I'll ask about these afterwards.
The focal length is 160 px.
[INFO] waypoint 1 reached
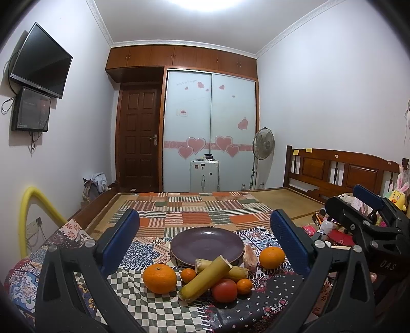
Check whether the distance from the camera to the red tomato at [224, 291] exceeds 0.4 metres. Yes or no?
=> No.
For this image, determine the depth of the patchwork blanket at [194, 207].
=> 1.16 metres.
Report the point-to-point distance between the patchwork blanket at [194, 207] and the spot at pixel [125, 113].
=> 2.36 metres.
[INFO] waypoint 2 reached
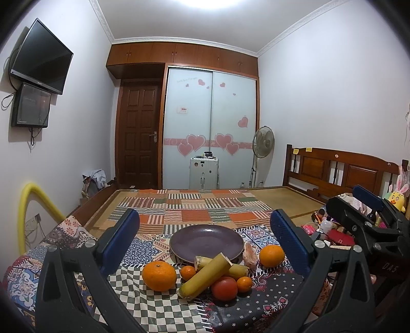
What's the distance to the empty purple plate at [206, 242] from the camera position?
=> 0.41 metres.
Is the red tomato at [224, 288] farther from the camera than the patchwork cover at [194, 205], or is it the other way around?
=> The patchwork cover.
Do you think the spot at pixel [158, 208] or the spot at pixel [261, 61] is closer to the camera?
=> The spot at pixel [158, 208].
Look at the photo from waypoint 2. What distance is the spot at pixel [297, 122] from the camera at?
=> 1.57 metres.
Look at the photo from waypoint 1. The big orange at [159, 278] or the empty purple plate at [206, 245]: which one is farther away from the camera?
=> The empty purple plate.
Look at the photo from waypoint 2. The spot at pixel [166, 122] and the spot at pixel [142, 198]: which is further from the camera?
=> The spot at pixel [166, 122].
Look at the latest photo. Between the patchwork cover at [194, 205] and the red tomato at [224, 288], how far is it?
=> 0.97 metres.
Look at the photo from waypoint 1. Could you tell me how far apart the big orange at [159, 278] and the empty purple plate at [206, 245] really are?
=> 0.20 metres.
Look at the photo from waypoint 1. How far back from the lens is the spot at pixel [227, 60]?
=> 2.21 metres.
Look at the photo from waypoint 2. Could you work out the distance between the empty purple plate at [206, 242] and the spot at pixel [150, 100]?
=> 2.79 metres.
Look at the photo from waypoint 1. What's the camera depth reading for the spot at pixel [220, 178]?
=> 2.43 metres.
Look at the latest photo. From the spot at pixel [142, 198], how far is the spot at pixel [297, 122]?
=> 1.82 metres.
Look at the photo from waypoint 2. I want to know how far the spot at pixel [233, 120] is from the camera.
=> 2.37 metres.
